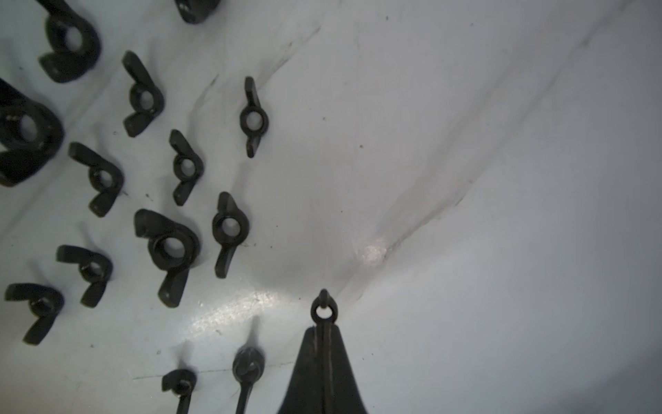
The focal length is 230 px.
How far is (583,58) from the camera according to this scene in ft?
0.346

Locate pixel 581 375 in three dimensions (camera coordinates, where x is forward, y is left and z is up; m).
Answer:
(0.142, -0.158, -0.096)

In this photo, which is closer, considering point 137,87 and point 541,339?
point 137,87

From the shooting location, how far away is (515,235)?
12.1cm

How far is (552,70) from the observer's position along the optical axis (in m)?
0.106

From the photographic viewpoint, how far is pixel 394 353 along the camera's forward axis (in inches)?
5.10

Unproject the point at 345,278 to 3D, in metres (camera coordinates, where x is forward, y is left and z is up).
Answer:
(0.118, -0.011, -0.034)

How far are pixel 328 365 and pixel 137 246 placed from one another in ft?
0.326

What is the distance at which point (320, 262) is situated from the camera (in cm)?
11.6

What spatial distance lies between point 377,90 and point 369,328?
0.111 metres

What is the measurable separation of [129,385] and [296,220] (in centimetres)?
12.1

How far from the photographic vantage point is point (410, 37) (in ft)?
0.323

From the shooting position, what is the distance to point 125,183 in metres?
0.102

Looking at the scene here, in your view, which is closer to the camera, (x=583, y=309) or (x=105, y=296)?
(x=105, y=296)

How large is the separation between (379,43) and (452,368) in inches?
6.45

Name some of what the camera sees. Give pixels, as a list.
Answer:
- small black wing nut (324, 309)

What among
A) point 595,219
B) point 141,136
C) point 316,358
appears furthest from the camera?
point 595,219

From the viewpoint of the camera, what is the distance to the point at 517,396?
0.466ft
